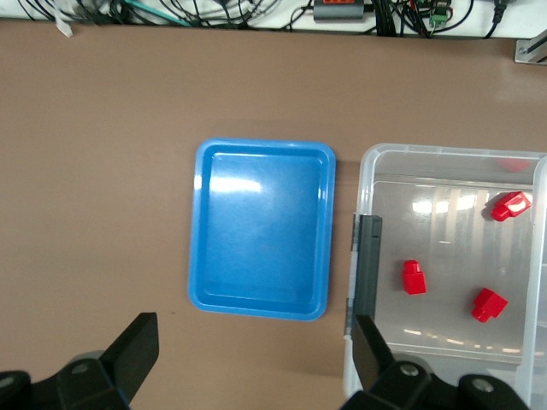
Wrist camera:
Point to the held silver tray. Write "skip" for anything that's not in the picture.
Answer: skip
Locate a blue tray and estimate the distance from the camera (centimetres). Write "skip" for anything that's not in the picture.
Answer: (x=261, y=231), 64.6 cm
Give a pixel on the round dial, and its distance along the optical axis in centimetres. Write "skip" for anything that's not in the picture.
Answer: skip
